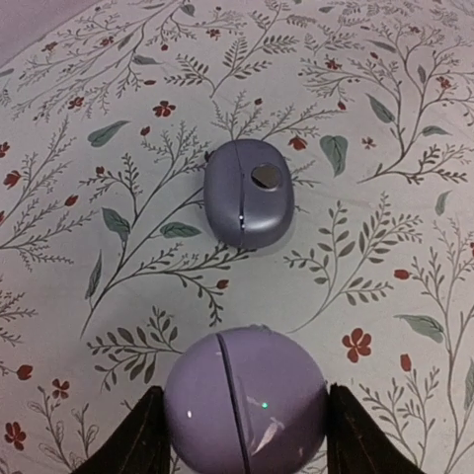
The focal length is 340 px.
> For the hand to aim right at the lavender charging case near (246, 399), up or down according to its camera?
It's up.
